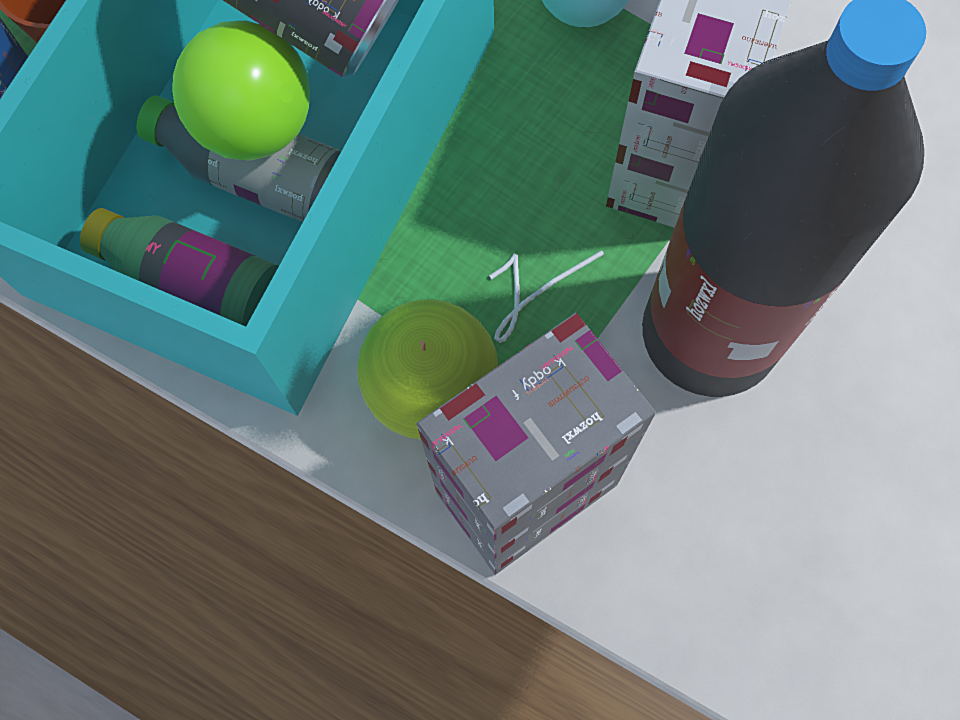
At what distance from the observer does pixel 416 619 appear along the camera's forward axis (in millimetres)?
1438

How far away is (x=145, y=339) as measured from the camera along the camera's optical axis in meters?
0.635

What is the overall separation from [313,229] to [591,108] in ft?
0.814

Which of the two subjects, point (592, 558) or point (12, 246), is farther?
point (592, 558)

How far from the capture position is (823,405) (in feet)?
2.129

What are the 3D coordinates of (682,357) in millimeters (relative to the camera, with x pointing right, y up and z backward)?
(117, 1, -611)

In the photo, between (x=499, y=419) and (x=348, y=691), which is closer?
(x=499, y=419)

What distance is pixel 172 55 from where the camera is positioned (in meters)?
0.717

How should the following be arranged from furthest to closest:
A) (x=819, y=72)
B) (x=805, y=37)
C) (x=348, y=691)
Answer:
(x=348, y=691) > (x=805, y=37) > (x=819, y=72)

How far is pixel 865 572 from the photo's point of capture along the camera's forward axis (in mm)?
617

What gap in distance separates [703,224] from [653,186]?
0.170 meters

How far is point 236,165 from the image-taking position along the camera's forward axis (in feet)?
2.141

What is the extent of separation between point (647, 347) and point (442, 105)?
20.4 centimetres

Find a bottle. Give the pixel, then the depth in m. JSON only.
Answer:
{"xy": [787, 199], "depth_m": 0.424}

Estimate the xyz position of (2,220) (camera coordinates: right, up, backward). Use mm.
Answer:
(-277, 81, -613)

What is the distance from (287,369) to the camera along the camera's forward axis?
597mm

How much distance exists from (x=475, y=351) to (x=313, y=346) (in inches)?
4.01

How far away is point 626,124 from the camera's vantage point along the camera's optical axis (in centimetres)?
59.4
